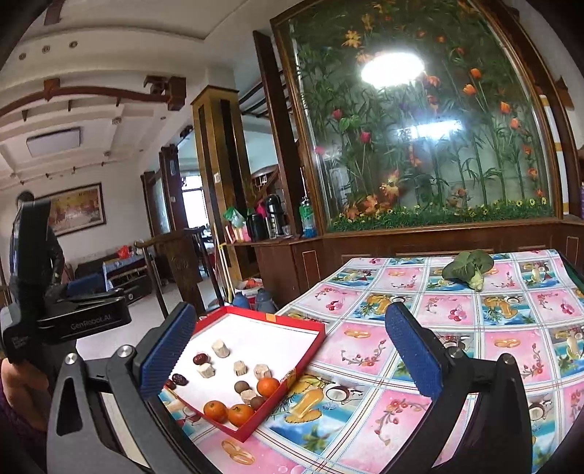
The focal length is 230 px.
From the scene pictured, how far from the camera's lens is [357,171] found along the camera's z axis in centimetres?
147.8

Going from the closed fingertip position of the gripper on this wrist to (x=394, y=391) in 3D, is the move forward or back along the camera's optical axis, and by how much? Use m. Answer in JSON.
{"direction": "forward", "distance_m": 0.097}

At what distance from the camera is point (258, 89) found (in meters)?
2.92

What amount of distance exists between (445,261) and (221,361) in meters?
0.64

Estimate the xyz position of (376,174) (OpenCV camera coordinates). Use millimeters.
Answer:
(587, -444, 1390)

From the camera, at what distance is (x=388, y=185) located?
133.5 cm

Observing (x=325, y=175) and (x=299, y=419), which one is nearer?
(x=299, y=419)

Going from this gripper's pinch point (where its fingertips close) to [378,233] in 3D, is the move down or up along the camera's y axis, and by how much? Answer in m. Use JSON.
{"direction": "up", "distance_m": 0.081}

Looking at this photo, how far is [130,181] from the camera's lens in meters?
4.07

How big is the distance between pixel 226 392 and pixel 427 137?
1553 mm

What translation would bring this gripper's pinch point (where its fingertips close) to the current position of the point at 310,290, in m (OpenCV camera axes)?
(0.058, 0.106, 0.494)

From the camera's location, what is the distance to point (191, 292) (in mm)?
1194

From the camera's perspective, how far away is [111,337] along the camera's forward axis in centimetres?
186.9

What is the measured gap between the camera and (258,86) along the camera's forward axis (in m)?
2.82

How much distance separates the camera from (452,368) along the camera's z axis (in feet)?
0.17

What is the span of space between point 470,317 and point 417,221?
1.12 meters

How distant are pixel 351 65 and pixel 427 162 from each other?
2.984 feet

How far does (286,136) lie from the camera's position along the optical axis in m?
1.79

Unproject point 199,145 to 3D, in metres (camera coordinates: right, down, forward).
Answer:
(-1.065, -1.123, 2.335)

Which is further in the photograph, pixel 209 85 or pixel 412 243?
pixel 209 85

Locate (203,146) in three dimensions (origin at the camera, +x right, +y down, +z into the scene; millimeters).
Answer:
(-984, -1082, 2285)

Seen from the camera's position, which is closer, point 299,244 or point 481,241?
point 481,241

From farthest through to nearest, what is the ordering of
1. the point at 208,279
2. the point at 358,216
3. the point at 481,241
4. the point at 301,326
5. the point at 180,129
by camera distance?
the point at 208,279 → the point at 180,129 → the point at 358,216 → the point at 481,241 → the point at 301,326

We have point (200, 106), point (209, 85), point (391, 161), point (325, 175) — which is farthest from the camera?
point (200, 106)

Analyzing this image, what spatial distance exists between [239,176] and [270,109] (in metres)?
0.88

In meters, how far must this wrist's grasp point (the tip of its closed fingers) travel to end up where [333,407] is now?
0.21

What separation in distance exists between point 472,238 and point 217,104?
268.9 cm
